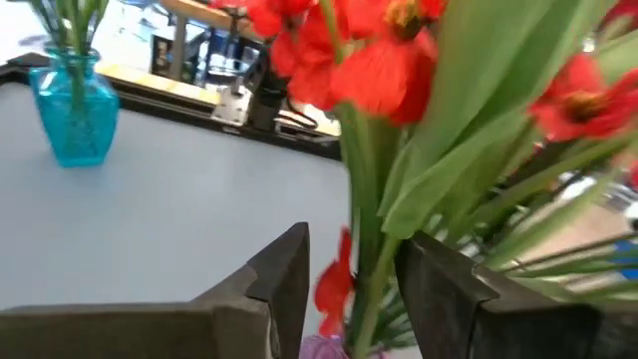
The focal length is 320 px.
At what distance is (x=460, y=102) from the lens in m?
0.069

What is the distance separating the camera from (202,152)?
0.486m

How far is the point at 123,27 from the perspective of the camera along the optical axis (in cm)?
320.3

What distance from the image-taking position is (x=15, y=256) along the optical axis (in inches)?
10.25

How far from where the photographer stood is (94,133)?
14.04 inches

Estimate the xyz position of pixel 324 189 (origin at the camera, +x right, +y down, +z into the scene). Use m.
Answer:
(0.003, 0.012, 0.510)

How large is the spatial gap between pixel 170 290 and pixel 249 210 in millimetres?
145

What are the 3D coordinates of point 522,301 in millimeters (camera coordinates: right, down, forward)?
(36, 22, 58)

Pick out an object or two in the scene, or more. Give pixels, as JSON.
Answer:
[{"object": "leaf", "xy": [438, 189]}]

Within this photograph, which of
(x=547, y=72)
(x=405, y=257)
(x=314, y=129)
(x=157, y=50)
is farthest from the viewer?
(x=157, y=50)

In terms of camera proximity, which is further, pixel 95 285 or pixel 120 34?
pixel 120 34

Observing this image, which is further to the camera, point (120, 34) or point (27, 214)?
point (120, 34)

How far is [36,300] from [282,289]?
0.907 feet

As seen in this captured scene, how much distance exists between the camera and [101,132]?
1.187 feet

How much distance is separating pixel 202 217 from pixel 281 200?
114 millimetres

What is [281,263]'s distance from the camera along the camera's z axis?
7.5 centimetres

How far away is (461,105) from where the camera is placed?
69 millimetres
